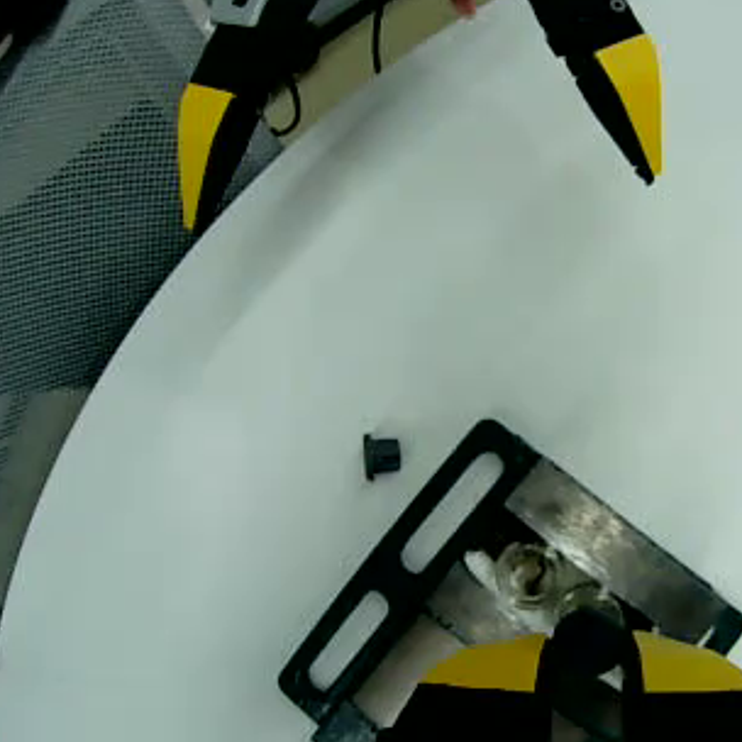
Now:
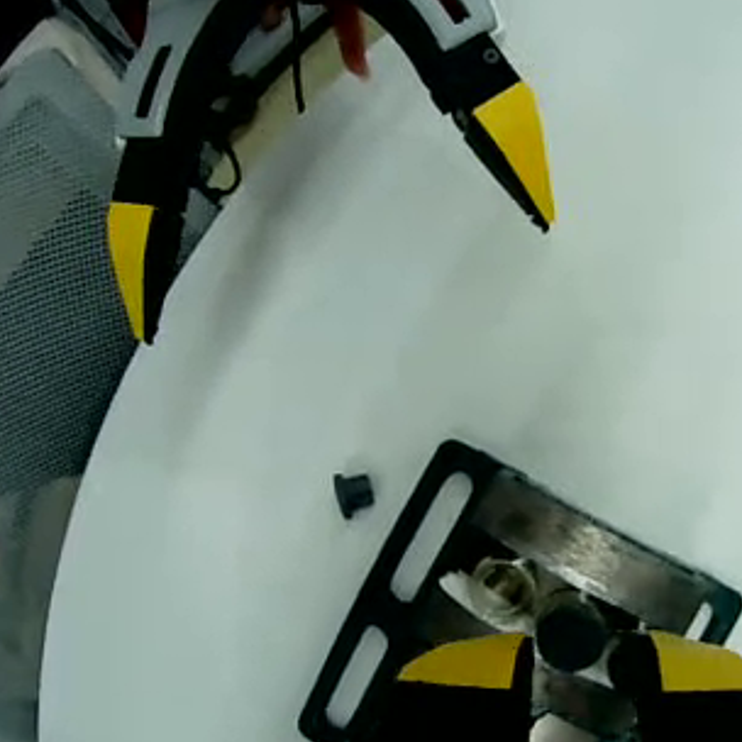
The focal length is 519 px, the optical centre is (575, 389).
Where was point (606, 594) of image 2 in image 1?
[627, 595]
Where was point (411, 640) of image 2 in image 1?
[413, 610]
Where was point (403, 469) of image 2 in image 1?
[435, 440]
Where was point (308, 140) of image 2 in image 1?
[382, 91]
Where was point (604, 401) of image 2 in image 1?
[644, 404]
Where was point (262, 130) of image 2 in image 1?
[321, 81]
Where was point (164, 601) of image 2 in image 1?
[155, 533]
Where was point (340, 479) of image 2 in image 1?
[369, 439]
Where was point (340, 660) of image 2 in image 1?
[334, 621]
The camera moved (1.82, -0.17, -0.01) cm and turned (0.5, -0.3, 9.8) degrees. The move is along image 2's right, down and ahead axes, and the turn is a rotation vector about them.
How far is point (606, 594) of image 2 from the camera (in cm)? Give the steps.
Same point in image 1: (627, 595)
Lens distortion: too large to triangulate
Depth ≈ 14.9 cm
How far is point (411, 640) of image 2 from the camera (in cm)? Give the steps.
Same point in image 1: (413, 610)
Lens distortion: too large to triangulate
Depth ≈ 17.6 cm
